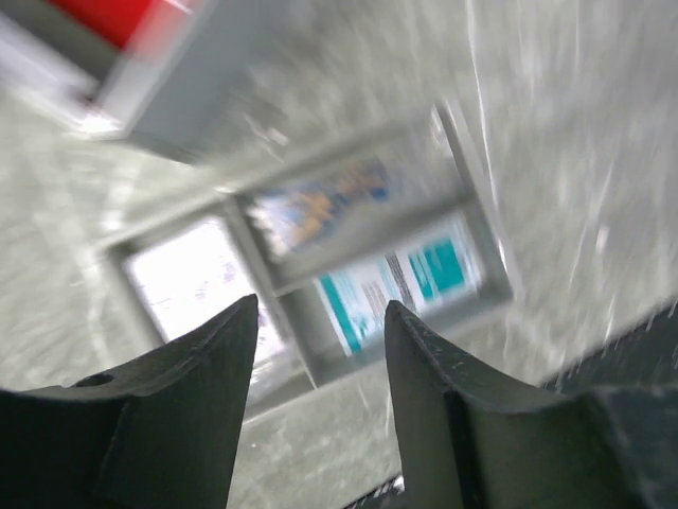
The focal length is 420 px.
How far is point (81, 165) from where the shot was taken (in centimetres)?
26.4

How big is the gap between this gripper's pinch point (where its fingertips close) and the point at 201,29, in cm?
12.0

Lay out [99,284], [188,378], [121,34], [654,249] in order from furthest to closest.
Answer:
[654,249], [99,284], [121,34], [188,378]

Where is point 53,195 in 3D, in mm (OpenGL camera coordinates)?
(-183, 40, -264)

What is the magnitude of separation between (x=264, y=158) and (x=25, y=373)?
0.712 feet

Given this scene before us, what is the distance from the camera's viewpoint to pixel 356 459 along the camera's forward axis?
30.8 cm

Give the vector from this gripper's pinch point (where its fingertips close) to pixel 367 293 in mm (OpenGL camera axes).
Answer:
(26, -7, -132)

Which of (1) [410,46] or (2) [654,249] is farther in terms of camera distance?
(2) [654,249]

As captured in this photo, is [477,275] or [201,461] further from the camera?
[477,275]

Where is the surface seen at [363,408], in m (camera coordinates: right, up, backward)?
(0.019, -0.111, -0.303)

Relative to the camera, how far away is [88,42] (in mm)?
232

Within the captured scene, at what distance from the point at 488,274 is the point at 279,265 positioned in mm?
149

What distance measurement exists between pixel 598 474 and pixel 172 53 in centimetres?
17.5

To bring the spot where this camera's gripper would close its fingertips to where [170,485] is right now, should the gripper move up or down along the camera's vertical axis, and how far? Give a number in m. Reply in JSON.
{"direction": "down", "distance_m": 0.024}

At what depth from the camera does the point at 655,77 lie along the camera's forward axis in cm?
29.0

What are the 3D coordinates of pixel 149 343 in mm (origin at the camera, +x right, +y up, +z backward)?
(-117, -53, -257)

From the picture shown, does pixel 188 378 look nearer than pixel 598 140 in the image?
Yes

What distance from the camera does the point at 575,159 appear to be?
0.959 feet

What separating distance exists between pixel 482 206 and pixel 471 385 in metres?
0.20

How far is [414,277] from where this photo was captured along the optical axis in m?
0.28

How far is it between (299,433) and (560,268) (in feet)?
0.74

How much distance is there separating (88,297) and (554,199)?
0.33 metres

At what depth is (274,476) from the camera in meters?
0.30

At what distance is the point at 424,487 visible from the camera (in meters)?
0.08

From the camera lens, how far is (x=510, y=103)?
283mm

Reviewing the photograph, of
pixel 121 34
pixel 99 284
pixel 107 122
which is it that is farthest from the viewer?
pixel 99 284

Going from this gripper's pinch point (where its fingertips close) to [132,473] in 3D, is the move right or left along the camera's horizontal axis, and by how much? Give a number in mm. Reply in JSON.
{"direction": "left", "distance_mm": 26}
